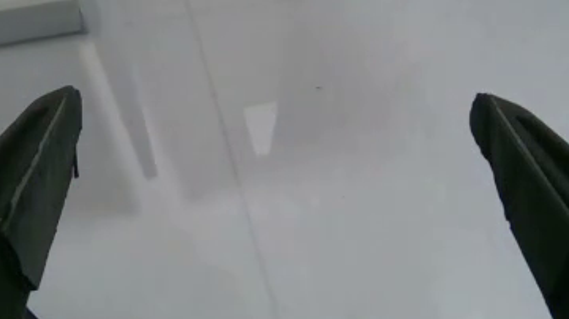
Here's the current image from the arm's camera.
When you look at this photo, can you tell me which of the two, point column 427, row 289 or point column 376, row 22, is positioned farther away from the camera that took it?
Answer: It's point column 376, row 22.
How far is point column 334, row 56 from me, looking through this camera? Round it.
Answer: Somewhere near 0.96 metres.
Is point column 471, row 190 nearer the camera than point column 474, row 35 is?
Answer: yes
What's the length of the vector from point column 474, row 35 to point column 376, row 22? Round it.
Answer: It comes to 0.19 metres.
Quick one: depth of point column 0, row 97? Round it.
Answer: Close to 0.85 metres.
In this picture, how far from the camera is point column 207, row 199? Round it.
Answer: The depth is 0.78 metres.
